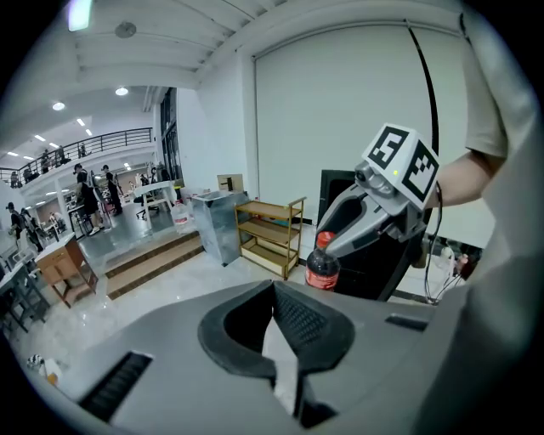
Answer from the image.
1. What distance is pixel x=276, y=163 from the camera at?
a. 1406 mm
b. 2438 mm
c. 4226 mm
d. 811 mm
a. 1406 mm
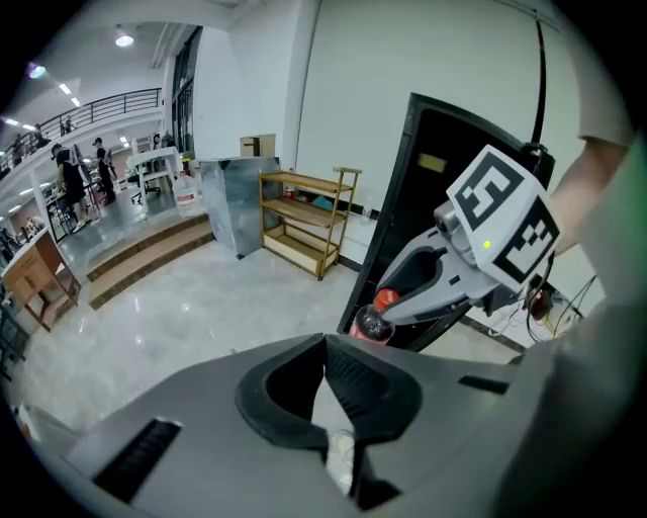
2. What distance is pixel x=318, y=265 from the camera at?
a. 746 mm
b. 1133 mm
b. 1133 mm
